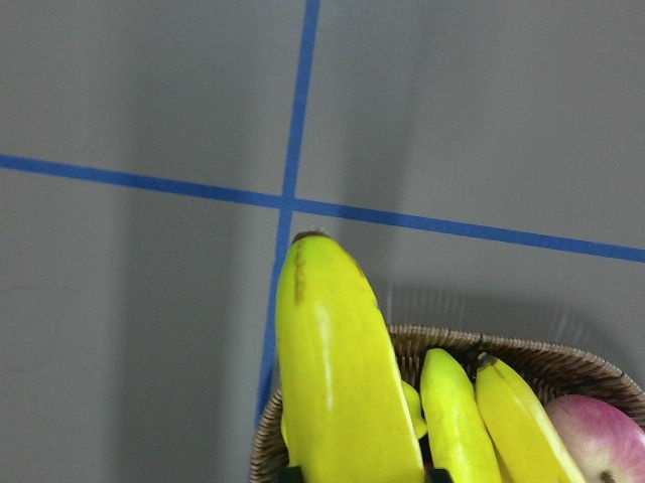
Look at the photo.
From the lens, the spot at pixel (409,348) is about 351 mm away.
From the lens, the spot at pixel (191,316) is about 374 mm away.
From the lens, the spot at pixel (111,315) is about 373 mm away.
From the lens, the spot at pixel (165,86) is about 354 mm away.
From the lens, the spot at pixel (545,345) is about 330 mm away.
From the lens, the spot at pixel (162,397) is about 382 mm away.
